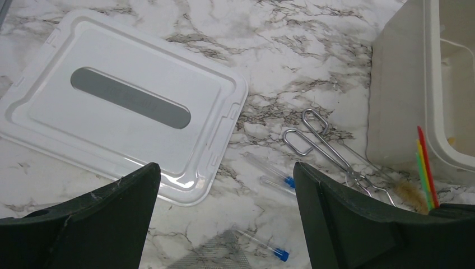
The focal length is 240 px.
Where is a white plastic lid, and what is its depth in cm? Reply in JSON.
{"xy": [67, 117], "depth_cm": 31.4}
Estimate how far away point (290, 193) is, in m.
0.35
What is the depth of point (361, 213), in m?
0.07
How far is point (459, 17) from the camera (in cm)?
38.8
